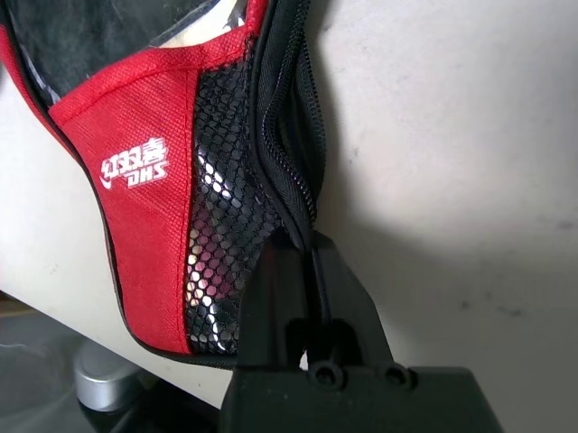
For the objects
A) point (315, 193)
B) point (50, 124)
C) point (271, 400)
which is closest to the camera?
point (271, 400)

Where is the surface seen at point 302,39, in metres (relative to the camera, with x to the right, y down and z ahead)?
(0.006, -0.064, 0.127)

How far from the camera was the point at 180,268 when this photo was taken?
14.6cm

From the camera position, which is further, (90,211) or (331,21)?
(90,211)

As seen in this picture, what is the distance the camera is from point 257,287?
95 millimetres

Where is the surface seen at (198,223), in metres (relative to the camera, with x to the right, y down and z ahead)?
(-0.034, 0.003, 0.140)

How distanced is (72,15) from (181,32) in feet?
0.236

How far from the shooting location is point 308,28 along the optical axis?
5.80 inches

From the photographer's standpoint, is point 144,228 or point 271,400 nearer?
point 271,400

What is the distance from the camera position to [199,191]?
0.453 feet

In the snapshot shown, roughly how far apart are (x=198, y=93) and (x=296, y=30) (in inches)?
1.71

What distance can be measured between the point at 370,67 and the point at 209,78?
2.47 inches

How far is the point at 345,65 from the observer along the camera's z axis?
0.468 feet

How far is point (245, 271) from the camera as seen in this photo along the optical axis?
133 millimetres

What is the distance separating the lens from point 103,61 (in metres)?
0.178

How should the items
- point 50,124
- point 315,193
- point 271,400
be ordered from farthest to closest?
point 50,124 > point 315,193 > point 271,400

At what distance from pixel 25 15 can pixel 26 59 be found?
0.074 feet

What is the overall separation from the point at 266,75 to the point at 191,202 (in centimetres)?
5.6

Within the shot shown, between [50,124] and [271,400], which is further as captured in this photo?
[50,124]

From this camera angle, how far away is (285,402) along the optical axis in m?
0.060

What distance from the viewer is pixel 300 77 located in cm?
12.9

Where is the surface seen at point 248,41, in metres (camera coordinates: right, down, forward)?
(-0.013, -0.064, 0.129)

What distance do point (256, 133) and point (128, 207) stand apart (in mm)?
72
